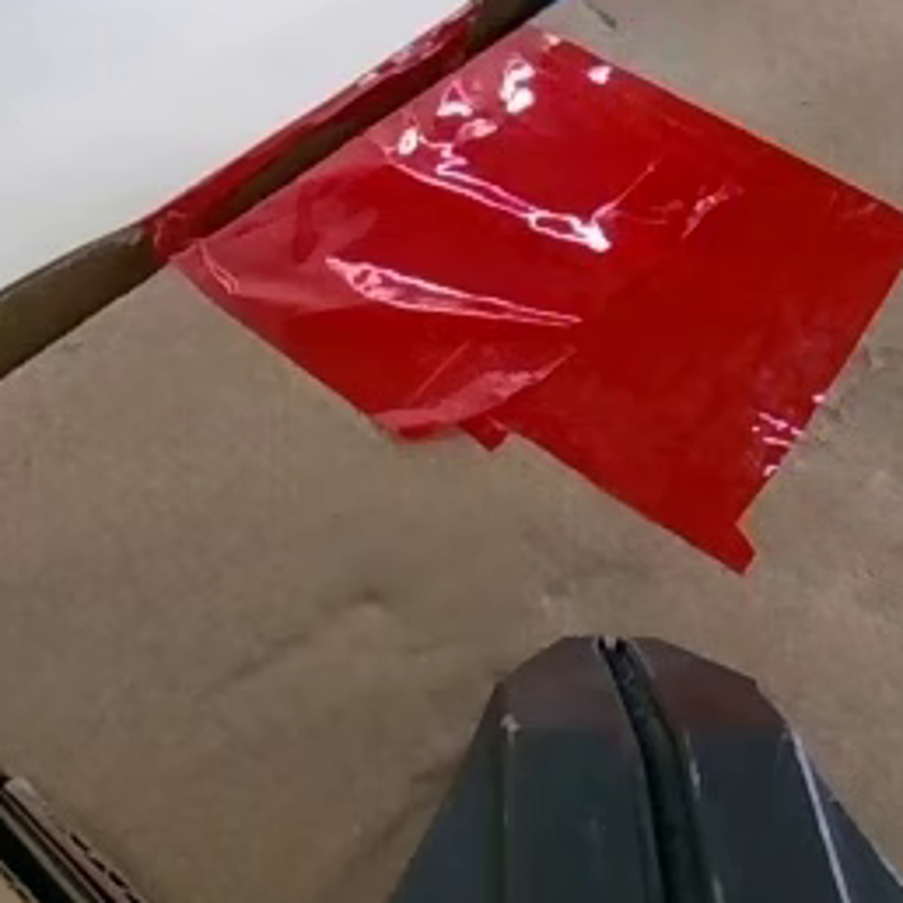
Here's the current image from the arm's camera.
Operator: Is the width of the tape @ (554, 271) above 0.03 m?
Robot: Yes
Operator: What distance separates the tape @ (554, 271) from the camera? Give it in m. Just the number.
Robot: 0.128
